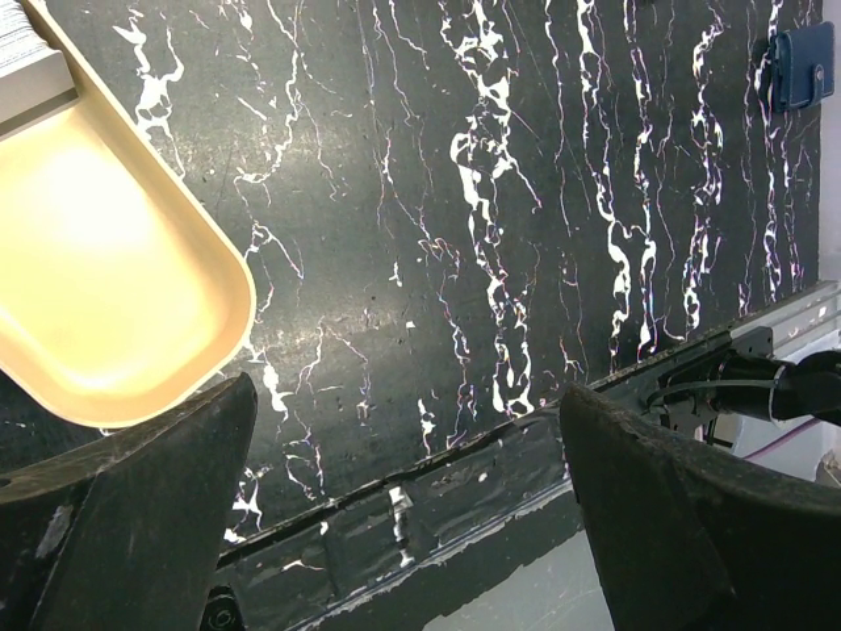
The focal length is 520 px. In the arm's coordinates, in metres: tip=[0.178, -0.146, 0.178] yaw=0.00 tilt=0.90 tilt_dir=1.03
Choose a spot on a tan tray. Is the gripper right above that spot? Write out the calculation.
Tan tray: pixel (126, 292)
Spot straight below the gripper: (250, 320)
Offset right in the image ≈ -0.061 m
Offset up in the image ≈ 0.019 m
Image right, in the arm's axes = (cos(yaw), sin(yaw)) = (cos(0.00), sin(0.00)) = (1.000, 0.000)
Image up, in the arm's axes = (-sin(yaw), cos(yaw)) = (0.000, 1.000)
Move = offset right × image right + offset up × image up = -0.061 × (1.000, 0.000) + 0.019 × (0.000, 1.000) = (-0.061, 0.019) m
Target = tip + move = (0.178, -0.146) + (-0.061, 0.019) = (0.117, -0.127) m
Length of the move = √((-0.061)² + 0.019²) = 0.064 m
Lined up (within 0.02 m)? 0.064 ≥ 0.02, so no
